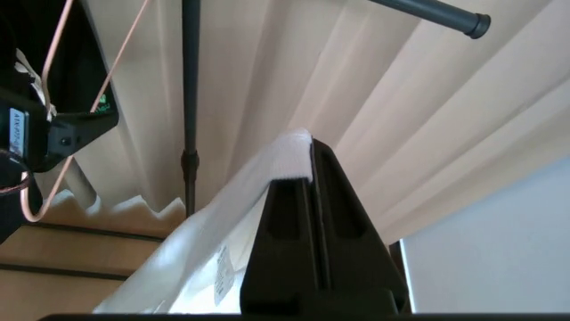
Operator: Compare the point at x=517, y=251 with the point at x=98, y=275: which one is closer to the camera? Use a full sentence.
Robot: Looking at the point at x=517, y=251 and the point at x=98, y=275, what sits nearer the lens is the point at x=517, y=251.
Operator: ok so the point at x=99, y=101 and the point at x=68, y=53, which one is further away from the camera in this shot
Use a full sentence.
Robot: Checking the point at x=99, y=101 against the point at x=68, y=53, the farther from the camera turns out to be the point at x=99, y=101.
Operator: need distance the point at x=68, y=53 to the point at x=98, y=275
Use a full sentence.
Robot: The point at x=68, y=53 and the point at x=98, y=275 are 879 millimeters apart.
